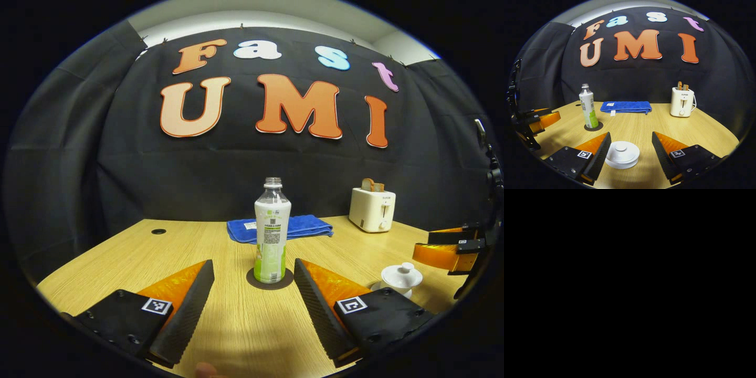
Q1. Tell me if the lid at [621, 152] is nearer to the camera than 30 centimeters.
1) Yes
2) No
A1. 1)

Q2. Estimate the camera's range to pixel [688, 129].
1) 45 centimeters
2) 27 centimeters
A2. 2)

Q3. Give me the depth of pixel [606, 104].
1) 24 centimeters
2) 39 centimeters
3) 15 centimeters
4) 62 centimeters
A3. 4)

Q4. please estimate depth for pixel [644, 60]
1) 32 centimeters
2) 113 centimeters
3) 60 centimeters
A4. 3)

